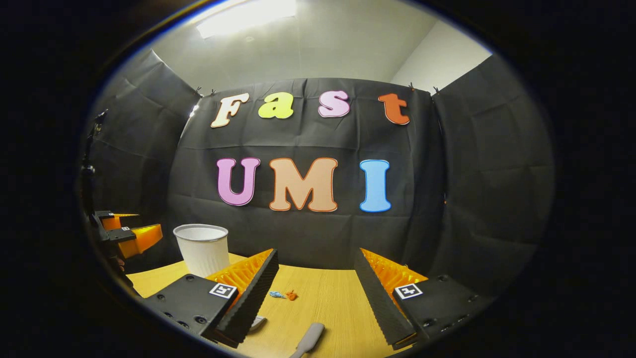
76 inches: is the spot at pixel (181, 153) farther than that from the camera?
No
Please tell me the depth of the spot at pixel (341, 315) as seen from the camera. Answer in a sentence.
The spot at pixel (341, 315) appears at a camera distance of 13.0 inches.
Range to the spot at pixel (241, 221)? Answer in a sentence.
In this image, the depth of the spot at pixel (241, 221) is roughly 29.9 inches.
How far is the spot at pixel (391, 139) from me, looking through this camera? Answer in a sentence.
In this image, the depth of the spot at pixel (391, 139) is roughly 29.6 inches.
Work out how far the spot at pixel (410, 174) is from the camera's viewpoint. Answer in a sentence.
The distance from the camera to the spot at pixel (410, 174) comes out to 28.0 inches.
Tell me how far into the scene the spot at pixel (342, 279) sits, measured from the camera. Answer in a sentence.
From the lens, the spot at pixel (342, 279) is about 22.0 inches away.
